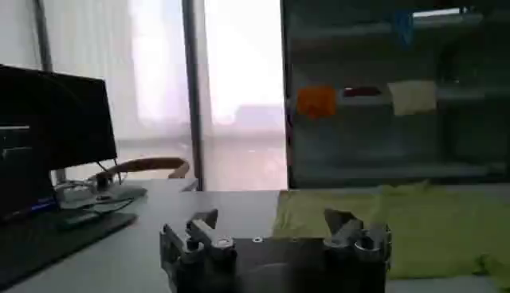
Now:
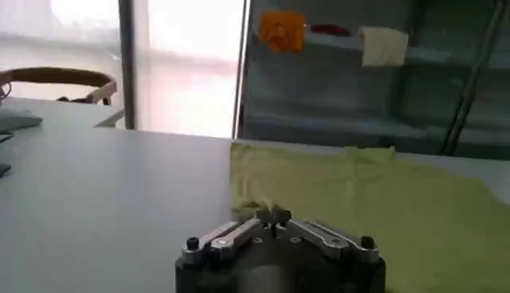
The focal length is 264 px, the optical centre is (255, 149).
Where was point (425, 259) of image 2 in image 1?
[430, 252]
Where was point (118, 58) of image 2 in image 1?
[189, 146]
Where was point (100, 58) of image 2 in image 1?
[176, 147]
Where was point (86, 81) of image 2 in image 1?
[167, 165]
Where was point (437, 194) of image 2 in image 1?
[464, 212]
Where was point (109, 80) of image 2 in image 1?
[183, 163]
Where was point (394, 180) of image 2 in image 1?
[422, 205]
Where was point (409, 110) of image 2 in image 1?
[464, 149]
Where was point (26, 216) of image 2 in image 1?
[150, 239]
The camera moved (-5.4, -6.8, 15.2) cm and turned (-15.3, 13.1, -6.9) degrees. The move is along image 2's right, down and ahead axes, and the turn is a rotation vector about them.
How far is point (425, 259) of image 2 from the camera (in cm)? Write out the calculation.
Match in image 1: (430, 252)
Lens distortion: small
Without the rotation = (430, 252) rotated by (15.3, -13.1, 6.9) degrees = (338, 184)
Shift in x = 338 - 425 = -87 px
Pixels from centre = 338 - 255 = 83 px
Depth = (focal length · move right - pixels from centre · move ahead) / shift = (264 · (-5.4) - 83 · 15.2) / (-87) = (-1425.6 - 1261.6) / (-87) = -2687.2 / (-87) = 30.9 cm
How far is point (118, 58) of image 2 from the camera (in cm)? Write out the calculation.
Match in image 1: (189, 146)
Lens distortion: small
Without the rotation = (189, 146) rotated by (15.3, -13.1, 6.9) degrees = (120, 56)
Shift in x = 120 - 118 = 2 px, too small to triangulate
Depth by eye ≈ 160.8 cm
